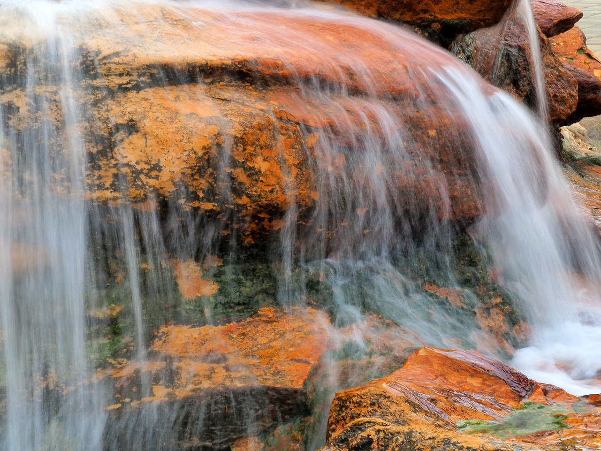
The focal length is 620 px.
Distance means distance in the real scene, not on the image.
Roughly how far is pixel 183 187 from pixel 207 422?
93 centimetres

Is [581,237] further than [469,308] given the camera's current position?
Yes

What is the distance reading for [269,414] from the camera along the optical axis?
2453 mm

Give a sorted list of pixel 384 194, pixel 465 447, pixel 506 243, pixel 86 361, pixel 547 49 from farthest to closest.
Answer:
pixel 547 49 → pixel 506 243 → pixel 384 194 → pixel 86 361 → pixel 465 447

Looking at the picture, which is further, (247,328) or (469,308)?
(469,308)

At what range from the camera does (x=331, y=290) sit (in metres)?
3.00

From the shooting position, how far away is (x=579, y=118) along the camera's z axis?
6.14 meters

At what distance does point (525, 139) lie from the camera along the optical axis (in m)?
3.64

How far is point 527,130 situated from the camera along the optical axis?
12.3 ft

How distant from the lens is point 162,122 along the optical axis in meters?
2.50

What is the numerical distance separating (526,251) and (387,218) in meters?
1.21

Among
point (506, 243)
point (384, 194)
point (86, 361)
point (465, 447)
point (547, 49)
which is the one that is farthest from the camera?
point (547, 49)

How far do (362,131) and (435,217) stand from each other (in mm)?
675

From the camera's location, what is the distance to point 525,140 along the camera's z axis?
11.9 ft

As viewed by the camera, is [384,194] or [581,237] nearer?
[384,194]

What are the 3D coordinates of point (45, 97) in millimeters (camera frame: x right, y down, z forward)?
(-1030, -516, 2464)

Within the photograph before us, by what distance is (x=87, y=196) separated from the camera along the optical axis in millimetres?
2431

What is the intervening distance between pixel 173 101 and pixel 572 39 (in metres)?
5.21

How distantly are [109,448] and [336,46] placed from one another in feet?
7.34

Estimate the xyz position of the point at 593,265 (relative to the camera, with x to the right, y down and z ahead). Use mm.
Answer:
(1861, 255, 4068)

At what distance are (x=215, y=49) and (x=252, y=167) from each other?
644mm

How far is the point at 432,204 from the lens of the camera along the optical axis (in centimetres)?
323

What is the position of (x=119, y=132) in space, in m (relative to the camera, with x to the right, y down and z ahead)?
(-0.73, -0.37, 2.46)
